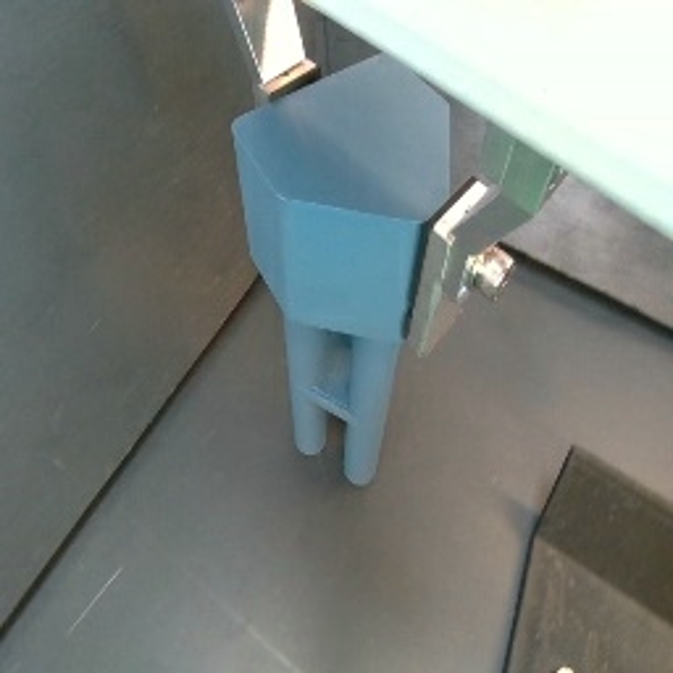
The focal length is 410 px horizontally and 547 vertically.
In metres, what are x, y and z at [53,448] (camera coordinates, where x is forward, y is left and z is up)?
(0.205, 0.138, -0.041)

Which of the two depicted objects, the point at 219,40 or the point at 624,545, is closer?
the point at 624,545

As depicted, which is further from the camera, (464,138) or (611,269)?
(464,138)

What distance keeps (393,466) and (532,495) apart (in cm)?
7.8

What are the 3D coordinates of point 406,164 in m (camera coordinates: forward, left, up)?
(0.139, -0.026, 0.044)

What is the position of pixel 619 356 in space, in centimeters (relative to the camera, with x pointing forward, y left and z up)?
(27.2, -19.4, -0.8)

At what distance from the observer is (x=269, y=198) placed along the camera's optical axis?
0.137 meters

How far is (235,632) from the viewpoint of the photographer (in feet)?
0.647

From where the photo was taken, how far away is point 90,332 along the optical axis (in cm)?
21.9

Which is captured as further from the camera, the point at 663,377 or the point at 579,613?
the point at 663,377

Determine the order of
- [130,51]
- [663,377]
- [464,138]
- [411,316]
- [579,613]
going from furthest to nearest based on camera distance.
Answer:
[464,138], [663,377], [130,51], [579,613], [411,316]

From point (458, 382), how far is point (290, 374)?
116 mm

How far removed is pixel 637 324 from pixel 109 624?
13.85 inches

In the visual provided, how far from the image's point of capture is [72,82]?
0.218 meters

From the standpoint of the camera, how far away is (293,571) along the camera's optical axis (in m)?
0.210

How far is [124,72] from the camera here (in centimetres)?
23.6

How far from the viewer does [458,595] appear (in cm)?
20.6

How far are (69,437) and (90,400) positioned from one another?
0.055 ft

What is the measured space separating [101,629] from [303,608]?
0.098 meters

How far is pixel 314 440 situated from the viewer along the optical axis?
0.226m

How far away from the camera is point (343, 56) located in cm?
33.9

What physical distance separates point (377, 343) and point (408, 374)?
0.319 feet

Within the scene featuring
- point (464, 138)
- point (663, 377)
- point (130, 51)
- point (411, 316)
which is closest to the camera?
point (411, 316)
